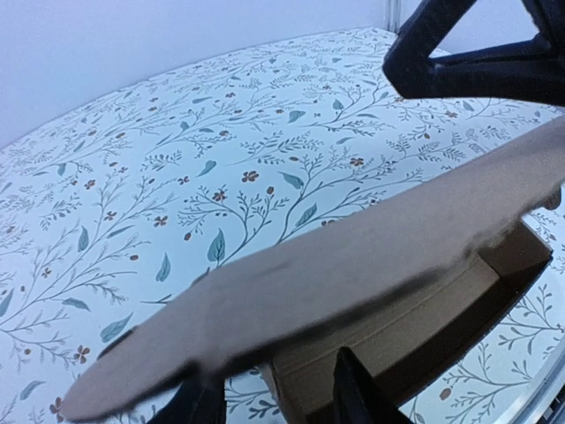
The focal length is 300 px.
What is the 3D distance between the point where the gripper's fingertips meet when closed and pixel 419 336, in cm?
10.8

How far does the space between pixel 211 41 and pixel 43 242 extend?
1.685ft

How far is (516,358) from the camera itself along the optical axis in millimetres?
138

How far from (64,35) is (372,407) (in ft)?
2.209

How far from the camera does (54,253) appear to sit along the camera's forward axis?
0.238 m

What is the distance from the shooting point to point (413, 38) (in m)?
0.075

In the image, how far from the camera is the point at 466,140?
0.300 meters

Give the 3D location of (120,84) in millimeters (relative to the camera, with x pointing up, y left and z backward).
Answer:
(256, 331, -531)

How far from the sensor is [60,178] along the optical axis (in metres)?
0.328

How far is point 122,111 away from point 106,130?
0.191 ft

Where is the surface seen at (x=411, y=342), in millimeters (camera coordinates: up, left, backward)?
(-80, -78, -155)

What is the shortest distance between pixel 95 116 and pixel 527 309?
2.075 ft

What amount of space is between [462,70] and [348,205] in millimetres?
176

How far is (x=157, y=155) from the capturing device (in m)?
0.330

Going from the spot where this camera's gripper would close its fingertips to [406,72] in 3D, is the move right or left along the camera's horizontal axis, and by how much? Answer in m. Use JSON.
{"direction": "right", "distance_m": 0.041}

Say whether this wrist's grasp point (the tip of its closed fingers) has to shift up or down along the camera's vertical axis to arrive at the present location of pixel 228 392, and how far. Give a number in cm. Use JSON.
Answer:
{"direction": "down", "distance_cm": 5.5}

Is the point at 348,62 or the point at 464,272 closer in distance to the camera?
the point at 464,272

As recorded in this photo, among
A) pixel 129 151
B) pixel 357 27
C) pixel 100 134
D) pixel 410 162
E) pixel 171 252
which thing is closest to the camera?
pixel 171 252

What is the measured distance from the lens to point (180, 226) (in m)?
0.248

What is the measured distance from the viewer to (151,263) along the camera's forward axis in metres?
0.222

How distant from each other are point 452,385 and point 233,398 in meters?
0.130

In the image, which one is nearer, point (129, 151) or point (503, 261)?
point (503, 261)

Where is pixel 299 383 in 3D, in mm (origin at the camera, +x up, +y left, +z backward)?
(-98, -11, -149)

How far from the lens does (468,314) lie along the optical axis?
0.519 ft

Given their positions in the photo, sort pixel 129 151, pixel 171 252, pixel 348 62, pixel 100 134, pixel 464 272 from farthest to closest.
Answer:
pixel 348 62
pixel 100 134
pixel 129 151
pixel 171 252
pixel 464 272

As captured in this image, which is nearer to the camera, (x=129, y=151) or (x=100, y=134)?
(x=129, y=151)

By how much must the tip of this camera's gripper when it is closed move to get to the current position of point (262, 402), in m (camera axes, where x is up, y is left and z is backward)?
(-0.058, 0.010, -0.054)
